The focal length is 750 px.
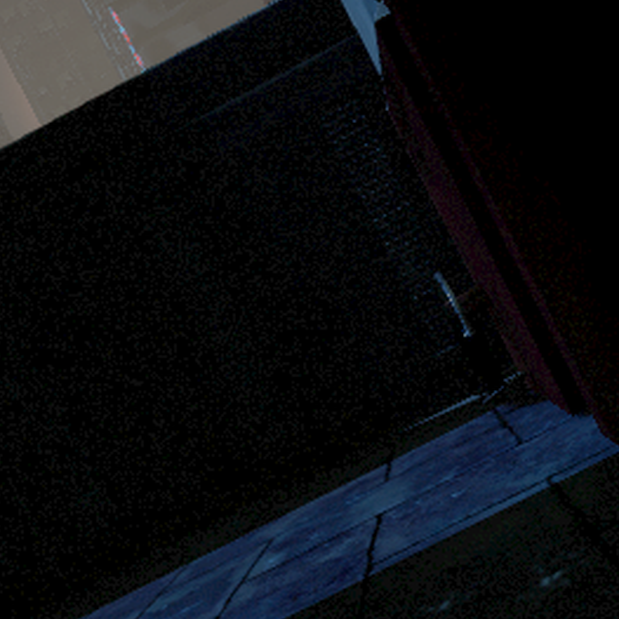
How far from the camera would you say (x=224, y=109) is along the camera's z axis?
3461 mm

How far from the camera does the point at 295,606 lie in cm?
154

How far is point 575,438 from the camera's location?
65.4 inches

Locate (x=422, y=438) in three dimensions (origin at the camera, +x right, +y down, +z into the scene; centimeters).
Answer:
(45, 50, 281)

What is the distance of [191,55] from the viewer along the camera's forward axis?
3.64m

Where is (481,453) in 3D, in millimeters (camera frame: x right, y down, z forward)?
(490, 405, 2037)

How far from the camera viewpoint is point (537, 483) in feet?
4.85

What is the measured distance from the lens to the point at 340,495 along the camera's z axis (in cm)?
254

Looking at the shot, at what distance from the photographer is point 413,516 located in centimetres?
175

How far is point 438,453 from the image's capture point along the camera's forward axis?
7.75 feet

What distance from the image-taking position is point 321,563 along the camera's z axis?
1.77 metres
